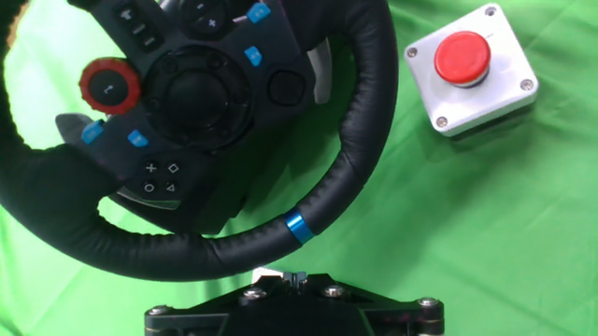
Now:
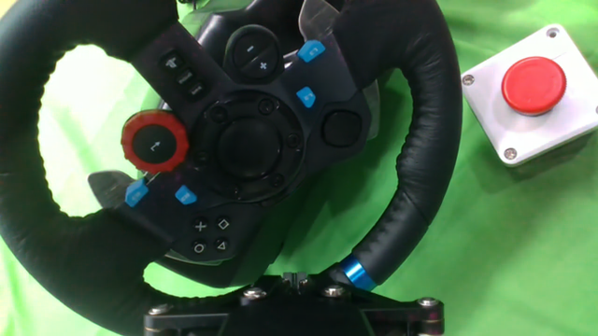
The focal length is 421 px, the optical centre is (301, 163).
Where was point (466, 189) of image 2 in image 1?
[412, 157]
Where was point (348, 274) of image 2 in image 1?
[289, 224]
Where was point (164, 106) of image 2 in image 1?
[122, 54]
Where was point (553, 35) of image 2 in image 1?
[491, 13]
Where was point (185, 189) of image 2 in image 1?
[137, 133]
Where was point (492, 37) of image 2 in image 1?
[448, 16]
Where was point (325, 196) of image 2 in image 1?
[287, 159]
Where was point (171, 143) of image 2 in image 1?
[123, 88]
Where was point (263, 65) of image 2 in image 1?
[211, 22]
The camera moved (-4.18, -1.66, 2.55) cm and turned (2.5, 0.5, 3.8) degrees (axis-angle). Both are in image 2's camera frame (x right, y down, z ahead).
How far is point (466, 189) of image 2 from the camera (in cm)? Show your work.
In image 1: (412, 157)
Lens distortion: small
Corrected for the turn = (412, 157) rotated by (-2.5, -0.5, -3.8) degrees = (408, 168)
Disparity in x = 408 − 466 = -58 px
Pixels from centre = 408 − 301 = 107 px
Depth = (focal length × move right − pixels from centre × move ahead) / disparity = (421 × (-4.18) − 107 × 2.55) / (-58) = (-1759.78 − 272.85) / (-58) = -2032.63 / (-58) = 35.0 cm
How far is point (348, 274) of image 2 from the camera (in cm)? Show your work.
In image 1: (289, 224)
Lens distortion: small
Corrected for the turn = (289, 224) rotated by (-2.5, -0.5, -3.8) degrees = (290, 244)
Disparity in x = 290 − 348 = -58 px
Pixels from centre = 290 − 301 = -11 px
Depth = (focal length × move right − pixels from centre × move ahead) / disparity = (421 × (-4.18) − (-11) × 2.55) / (-58) = (-1759.78 − (-28.05)) / (-58) = -1731.73 / (-58) = 29.9 cm
